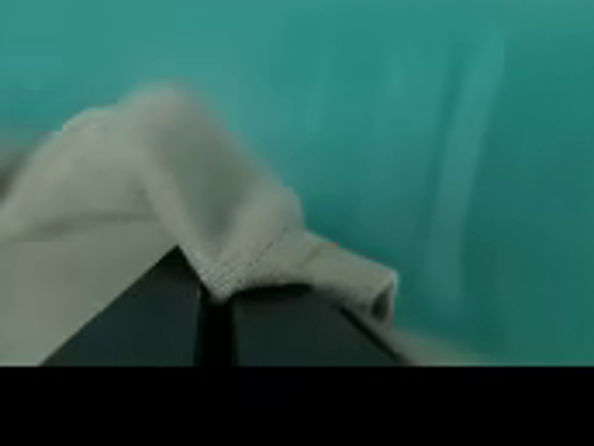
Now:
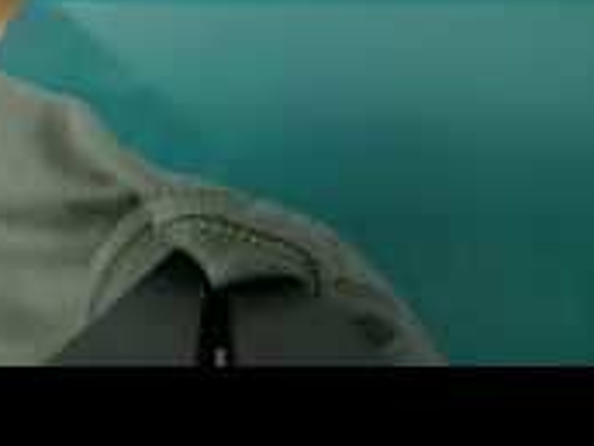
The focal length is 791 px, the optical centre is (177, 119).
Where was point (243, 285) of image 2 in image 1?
on the gripper
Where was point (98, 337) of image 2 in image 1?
on the gripper
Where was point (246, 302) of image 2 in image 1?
on the gripper
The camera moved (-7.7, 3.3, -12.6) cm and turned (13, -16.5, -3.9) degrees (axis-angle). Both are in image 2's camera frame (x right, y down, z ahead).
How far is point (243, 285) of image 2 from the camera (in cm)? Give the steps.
Same point in image 1: it moves with the camera, so can't triangulate
Estimated depth ~ 13.5 cm
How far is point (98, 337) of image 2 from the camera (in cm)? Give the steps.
Same point in image 1: it moves with the camera, so can't triangulate
Estimated depth ~ 11.3 cm
